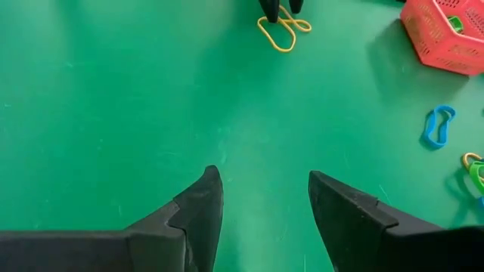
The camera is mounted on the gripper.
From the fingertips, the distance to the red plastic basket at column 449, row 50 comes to 14 inches.
